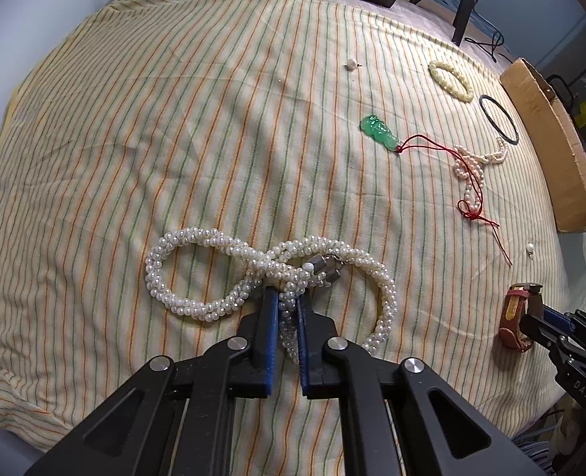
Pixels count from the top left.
[request] I wonder if the green pendant at (379, 132) is further away from the camera than the spot at (326, 269).
[reply] Yep.
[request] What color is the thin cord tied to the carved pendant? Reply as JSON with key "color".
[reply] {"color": "red"}
[request] I'm wondering how far the striped cloth at (122, 138) is from the spot at (326, 269). In inches, please. Reply in plain English.
[reply] The segment joining the spot at (326, 269) and the striped cloth at (122, 138) has a length of 5.7 inches.
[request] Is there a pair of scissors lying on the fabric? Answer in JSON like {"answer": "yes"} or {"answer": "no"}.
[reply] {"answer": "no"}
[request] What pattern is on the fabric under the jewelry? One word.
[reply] striped
